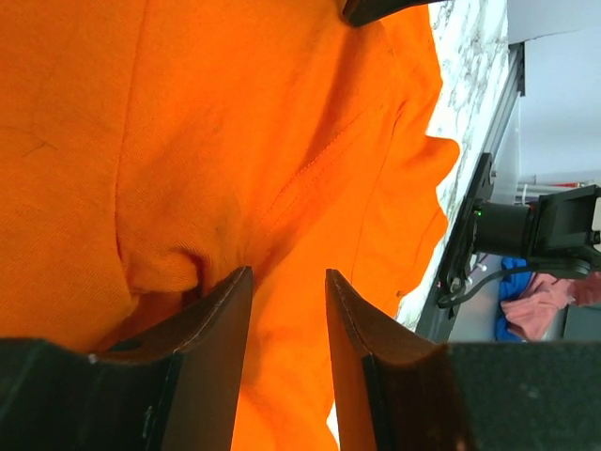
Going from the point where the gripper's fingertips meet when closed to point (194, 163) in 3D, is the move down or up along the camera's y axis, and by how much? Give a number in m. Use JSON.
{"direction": "up", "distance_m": 0.041}

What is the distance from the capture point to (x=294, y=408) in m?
0.18

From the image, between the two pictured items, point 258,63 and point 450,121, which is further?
point 450,121

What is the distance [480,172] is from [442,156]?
20.2 cm

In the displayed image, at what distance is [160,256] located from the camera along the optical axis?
11.2 centimetres

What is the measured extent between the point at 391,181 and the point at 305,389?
14.3 centimetres

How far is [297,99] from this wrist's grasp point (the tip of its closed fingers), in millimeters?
76

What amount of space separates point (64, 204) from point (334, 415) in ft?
0.70

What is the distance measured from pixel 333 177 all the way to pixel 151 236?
101 millimetres

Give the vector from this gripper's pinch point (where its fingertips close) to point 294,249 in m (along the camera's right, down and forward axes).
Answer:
(0.002, -0.010, 0.022)

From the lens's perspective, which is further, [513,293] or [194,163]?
[513,293]

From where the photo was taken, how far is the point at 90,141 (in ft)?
0.30

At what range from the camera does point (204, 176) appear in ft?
0.41

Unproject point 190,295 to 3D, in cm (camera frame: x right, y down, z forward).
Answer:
(-3.9, 2.3, 12.8)

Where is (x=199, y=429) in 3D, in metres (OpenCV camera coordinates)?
(-0.022, 0.042, 0.076)

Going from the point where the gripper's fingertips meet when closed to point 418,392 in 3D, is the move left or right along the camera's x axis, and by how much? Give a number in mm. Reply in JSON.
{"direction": "right", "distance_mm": 19}

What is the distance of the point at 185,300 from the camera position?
127mm

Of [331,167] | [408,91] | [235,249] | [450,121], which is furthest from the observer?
[450,121]

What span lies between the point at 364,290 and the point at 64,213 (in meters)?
0.19

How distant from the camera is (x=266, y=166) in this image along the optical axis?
15.3 centimetres

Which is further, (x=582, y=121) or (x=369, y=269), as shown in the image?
(x=582, y=121)

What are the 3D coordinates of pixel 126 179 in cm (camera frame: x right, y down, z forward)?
(-5.0, -1.4, 10.3)

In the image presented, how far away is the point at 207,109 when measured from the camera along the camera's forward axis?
0.404 feet

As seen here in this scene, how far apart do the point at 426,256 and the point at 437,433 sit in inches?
12.14

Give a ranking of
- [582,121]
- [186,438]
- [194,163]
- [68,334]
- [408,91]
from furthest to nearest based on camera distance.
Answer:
[582,121] > [408,91] > [194,163] > [68,334] > [186,438]

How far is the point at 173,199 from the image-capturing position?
4.57 inches

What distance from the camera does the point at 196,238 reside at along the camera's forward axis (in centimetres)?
12.2
